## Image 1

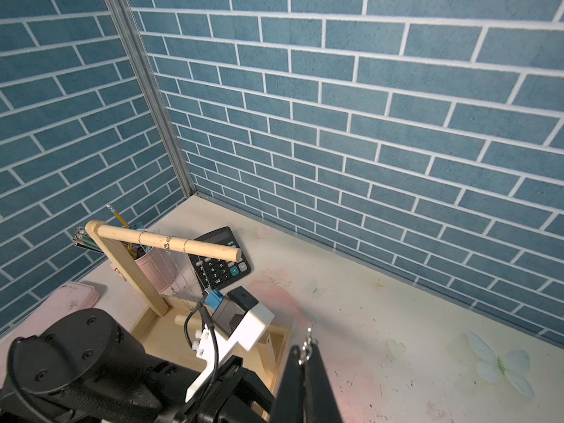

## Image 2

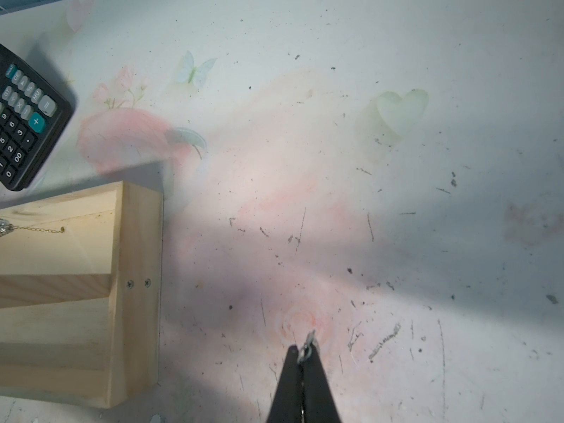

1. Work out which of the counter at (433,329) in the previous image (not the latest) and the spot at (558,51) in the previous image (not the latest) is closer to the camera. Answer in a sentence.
Looking at the counter at (433,329) in the previous image (not the latest) and the spot at (558,51) in the previous image (not the latest), the camera sits closer to the spot at (558,51) in the previous image (not the latest).
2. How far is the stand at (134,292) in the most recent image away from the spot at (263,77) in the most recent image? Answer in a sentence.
In the real scene, the stand at (134,292) in the most recent image and the spot at (263,77) in the most recent image are separated by 20 cm, point to point.
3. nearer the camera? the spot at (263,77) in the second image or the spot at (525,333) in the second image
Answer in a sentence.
The spot at (263,77) in the second image and the spot at (525,333) in the second image differ in depth, and the closer of them is the spot at (525,333) in the second image.
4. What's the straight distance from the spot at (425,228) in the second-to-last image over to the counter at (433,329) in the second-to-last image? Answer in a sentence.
The vector from the spot at (425,228) in the second-to-last image to the counter at (433,329) in the second-to-last image has a length of 20 cm.
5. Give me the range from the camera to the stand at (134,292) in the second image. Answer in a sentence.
Relative to the camera, the stand at (134,292) in the second image sits at a depth of 19 cm.
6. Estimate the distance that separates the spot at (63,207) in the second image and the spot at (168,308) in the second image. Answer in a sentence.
The estimated distance from the spot at (168,308) in the second image to the spot at (63,207) in the second image is 14 cm.
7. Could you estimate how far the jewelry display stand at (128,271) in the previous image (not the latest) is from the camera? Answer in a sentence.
The photo places the jewelry display stand at (128,271) in the previous image (not the latest) at a depth of 44 cm.
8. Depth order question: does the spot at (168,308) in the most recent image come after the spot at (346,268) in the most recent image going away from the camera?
Yes.
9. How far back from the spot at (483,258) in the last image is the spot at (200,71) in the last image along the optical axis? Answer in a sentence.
Compared with the spot at (483,258) in the last image, the spot at (200,71) in the last image is farther from the lens by 11 cm.
